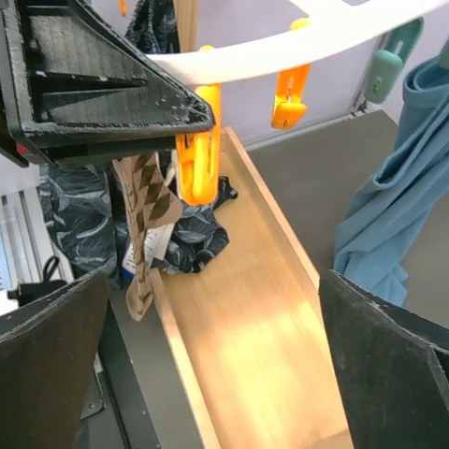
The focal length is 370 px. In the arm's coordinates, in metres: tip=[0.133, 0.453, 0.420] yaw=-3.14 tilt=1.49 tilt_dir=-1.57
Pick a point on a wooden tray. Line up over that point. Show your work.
Wooden tray: at (251, 318)
Going straight down, the gripper lands at: (194, 414)
Gap right in the image ≈ 0.079 m
Gap up in the image ≈ 0.140 m
Image right, in the arm's axes = (cos(yaw), sin(yaw)) = (cos(-3.14), sin(-3.14)) = (-1.000, -0.002)
Image up, in the arm's axes = (-sin(yaw), cos(yaw)) = (0.002, -1.000)
Move = gap right × image right + gap up × image up = 0.079 × (-1.000, -0.002) + 0.140 × (0.002, -1.000) = (-0.079, -0.140) m
Goal = tip + move = (0.133, 0.453) + (-0.079, -0.140) = (0.054, 0.313) m
Distance to move = √((-0.079)² + (-0.140)²) = 0.161 m
Lined up before moving (within 0.02 m)? 0.161 ≥ 0.02, so no
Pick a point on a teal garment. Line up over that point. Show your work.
Teal garment: at (419, 159)
Going straight down, the gripper lands at: (194, 414)
Gap right in the image ≈ 0.222 m
Gap up in the image ≈ 0.213 m
Image right, in the arm's axes = (cos(yaw), sin(yaw)) = (cos(-3.14), sin(-3.14)) = (-1.000, -0.002)
Image up, in the arm's axes = (-sin(yaw), cos(yaw)) = (0.002, -1.000)
Move = gap right × image right + gap up × image up = 0.222 × (-1.000, -0.002) + 0.213 × (0.002, -1.000) = (-0.222, -0.213) m
Goal = tip + move = (0.133, 0.453) + (-0.222, -0.213) = (-0.089, 0.240) m
Distance to move = √((-0.222)² + (-0.213)²) = 0.308 m
Lined up before moving (within 0.02 m)? 0.308 ≥ 0.02, so no
